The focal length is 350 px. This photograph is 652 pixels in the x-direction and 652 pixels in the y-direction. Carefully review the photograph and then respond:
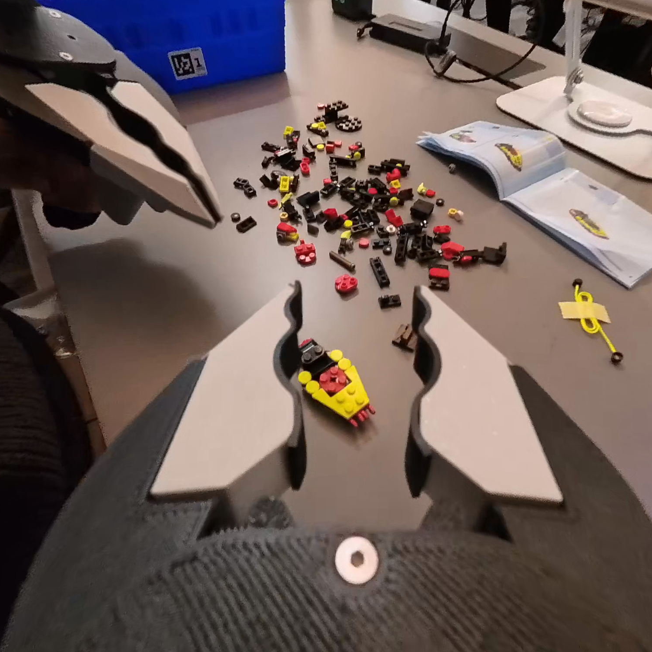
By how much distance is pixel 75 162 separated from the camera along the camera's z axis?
8.93 inches

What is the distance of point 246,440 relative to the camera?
0.074 meters

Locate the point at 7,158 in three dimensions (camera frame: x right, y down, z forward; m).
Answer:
(-0.188, -0.101, 0.227)

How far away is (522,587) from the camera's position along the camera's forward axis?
4.6 centimetres

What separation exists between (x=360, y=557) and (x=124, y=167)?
21.0 centimetres

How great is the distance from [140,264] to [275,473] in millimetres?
270

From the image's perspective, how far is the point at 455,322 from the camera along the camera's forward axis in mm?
104

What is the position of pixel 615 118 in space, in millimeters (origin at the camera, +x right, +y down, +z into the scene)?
(351, -251, 383)

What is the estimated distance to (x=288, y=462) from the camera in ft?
0.239

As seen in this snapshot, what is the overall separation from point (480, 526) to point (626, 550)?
2.2cm

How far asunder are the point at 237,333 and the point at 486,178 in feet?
1.125

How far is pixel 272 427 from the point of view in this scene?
76 mm

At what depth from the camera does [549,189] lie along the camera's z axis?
1.060 ft

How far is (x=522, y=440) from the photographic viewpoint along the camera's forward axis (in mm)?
68

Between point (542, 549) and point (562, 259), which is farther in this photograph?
point (562, 259)

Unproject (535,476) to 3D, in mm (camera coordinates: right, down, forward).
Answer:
(39, 28, 62)

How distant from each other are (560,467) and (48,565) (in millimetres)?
86

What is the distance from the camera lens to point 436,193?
332 mm

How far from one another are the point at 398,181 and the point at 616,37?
2073mm
